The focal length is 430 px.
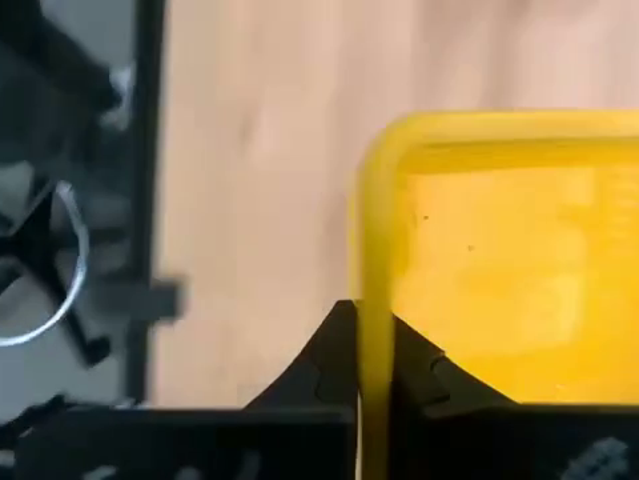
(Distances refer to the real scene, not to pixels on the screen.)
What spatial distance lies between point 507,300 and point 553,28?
5.75 inches

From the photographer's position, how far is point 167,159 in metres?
0.260

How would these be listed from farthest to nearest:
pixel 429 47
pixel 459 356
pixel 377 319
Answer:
pixel 429 47
pixel 459 356
pixel 377 319

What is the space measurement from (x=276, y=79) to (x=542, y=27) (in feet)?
0.480

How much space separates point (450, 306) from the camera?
0.701 ft

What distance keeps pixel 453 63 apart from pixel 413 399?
218 millimetres

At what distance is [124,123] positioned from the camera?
0.853 feet

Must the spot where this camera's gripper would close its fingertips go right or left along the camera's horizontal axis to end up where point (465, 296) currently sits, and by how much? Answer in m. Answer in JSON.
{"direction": "right", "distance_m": 0.061}

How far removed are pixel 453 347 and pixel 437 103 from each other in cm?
13.0

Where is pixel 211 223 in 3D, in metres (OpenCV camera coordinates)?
(-0.064, -0.010, 0.258)

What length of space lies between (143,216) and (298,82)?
0.122 m

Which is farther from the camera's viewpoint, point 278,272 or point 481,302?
point 278,272

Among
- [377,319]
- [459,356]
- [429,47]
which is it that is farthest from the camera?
[429,47]

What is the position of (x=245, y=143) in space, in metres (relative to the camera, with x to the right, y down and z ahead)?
(-0.043, -0.056, 0.253)

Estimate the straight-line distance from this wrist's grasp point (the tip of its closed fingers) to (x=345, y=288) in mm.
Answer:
142

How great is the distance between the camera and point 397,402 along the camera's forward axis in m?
0.071

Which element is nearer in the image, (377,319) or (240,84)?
(377,319)

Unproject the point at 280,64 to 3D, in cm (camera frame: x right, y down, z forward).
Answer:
(-2.2, -10.0, 24.9)

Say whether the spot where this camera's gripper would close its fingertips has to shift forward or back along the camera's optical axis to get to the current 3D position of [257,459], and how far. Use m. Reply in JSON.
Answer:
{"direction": "back", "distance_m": 0.072}

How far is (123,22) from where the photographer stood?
0.262 meters

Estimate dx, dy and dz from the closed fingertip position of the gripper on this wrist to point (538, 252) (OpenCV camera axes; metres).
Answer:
(0.100, -0.013, 0.109)

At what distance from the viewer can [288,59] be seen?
0.248 meters

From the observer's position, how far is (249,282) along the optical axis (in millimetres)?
257

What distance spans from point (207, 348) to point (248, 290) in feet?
0.147

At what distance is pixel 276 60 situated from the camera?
249 millimetres

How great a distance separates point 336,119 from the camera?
24.6cm

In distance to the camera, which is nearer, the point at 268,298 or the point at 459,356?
the point at 459,356
